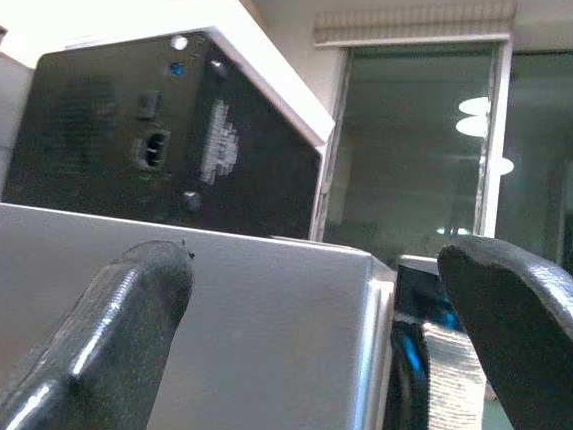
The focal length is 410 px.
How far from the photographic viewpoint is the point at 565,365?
0.061 metres

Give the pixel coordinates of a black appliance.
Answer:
(162,152)

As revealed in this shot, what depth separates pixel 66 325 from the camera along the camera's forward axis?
0.061 meters

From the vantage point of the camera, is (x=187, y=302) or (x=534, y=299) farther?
(x=187, y=302)

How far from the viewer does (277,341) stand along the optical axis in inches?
6.42

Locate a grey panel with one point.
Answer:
[263, 350]

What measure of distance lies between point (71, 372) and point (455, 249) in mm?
79

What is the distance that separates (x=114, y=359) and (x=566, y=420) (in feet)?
0.230

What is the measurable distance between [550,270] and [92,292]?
0.259 feet

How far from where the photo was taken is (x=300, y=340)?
0.528ft

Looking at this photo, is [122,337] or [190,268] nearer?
[122,337]

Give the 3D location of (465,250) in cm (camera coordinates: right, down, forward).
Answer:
(3.9, 0.8, 8.9)

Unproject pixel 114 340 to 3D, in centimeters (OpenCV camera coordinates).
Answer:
(-2.7, 2.0, 6.3)

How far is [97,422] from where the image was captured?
0.060m

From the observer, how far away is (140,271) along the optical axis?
7.4 cm

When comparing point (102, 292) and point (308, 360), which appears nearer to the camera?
point (102, 292)

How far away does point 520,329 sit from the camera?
0.228 ft

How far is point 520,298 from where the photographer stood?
0.227 ft
